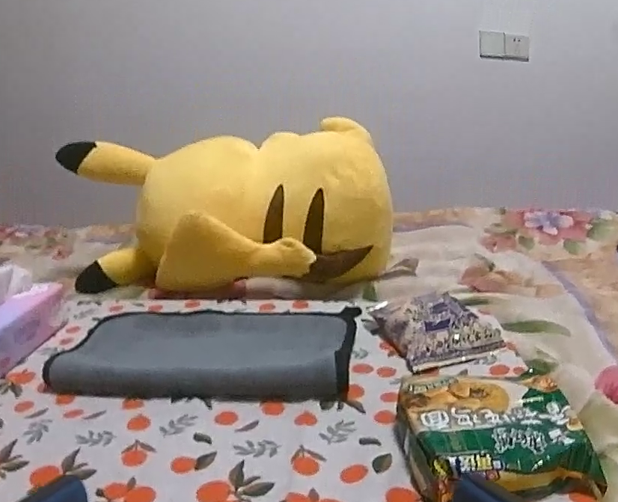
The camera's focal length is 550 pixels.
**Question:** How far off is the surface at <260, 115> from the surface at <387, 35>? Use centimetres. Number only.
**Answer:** 50.0

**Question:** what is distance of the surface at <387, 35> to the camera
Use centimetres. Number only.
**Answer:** 172.1

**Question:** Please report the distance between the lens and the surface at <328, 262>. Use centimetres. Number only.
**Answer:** 77.3

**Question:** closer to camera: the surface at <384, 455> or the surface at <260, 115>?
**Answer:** surface at <384, 455>

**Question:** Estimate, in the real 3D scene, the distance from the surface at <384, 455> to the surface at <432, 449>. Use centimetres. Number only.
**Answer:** 5.6

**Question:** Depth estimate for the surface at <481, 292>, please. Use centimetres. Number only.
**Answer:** 78.4

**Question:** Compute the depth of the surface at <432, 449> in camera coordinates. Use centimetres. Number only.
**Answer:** 35.6

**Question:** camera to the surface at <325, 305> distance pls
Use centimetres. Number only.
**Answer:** 70.0

